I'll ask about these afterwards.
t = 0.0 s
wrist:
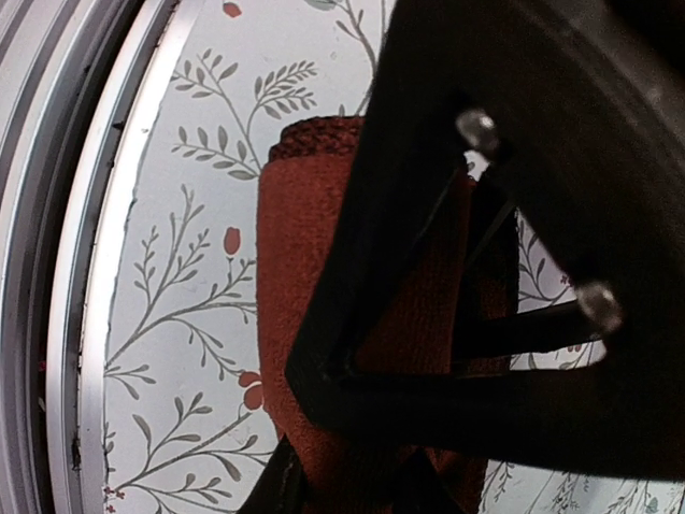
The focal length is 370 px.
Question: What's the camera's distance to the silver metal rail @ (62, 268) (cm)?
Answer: 11.6 cm.

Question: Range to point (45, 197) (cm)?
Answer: 11.3 cm.

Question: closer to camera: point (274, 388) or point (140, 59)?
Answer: Point (274, 388).

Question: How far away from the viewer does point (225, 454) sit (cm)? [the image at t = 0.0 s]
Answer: 11.1 cm.

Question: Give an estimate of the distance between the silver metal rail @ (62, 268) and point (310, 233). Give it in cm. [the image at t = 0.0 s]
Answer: 11.3 cm.

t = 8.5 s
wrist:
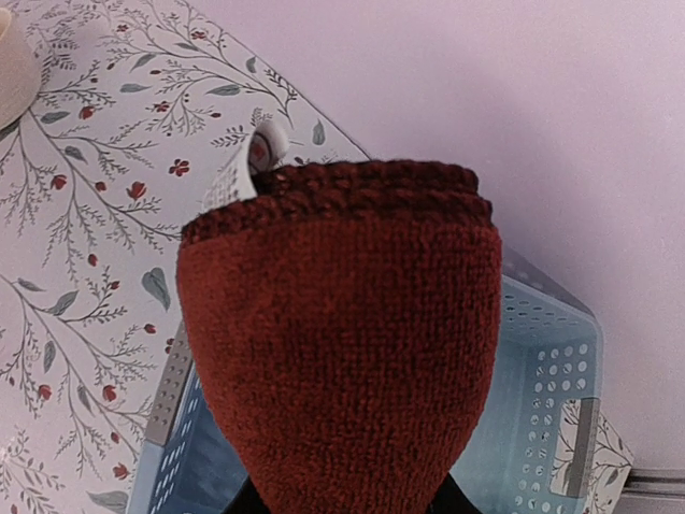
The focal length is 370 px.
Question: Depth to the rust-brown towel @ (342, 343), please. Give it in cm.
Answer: 5.3 cm.

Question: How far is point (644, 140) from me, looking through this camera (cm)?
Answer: 15.7 cm.

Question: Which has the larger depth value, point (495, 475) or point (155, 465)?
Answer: Point (495, 475).

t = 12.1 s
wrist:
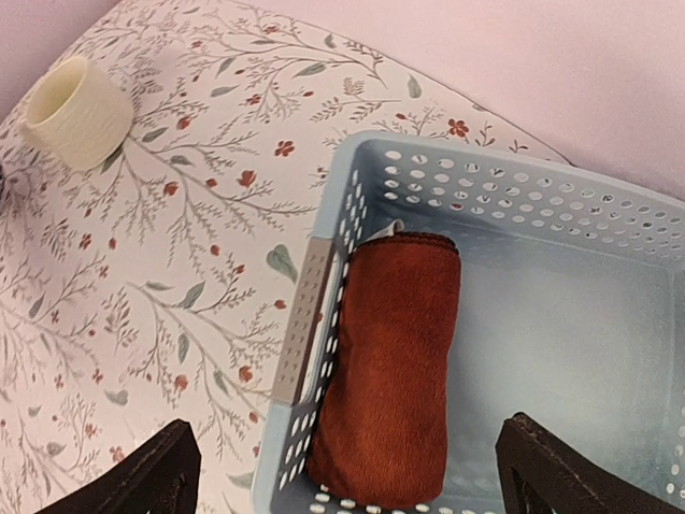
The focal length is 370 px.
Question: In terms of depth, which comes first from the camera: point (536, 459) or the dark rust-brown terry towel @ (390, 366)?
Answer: Point (536, 459).

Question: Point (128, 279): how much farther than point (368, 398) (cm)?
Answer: 10.0 cm.

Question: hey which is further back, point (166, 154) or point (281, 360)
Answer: Point (166, 154).

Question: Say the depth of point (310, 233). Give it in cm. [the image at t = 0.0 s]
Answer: 7.5 cm.

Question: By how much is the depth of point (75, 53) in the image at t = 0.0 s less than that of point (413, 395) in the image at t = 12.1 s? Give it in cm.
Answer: 7.1 cm.

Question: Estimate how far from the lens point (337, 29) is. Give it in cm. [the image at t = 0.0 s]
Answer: 11.9 cm.

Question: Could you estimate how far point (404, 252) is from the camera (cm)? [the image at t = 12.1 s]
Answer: 19.4 cm.

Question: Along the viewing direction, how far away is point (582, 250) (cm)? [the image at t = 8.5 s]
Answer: 23.7 cm.

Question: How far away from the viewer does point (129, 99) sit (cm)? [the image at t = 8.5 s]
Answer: 27.7 cm.

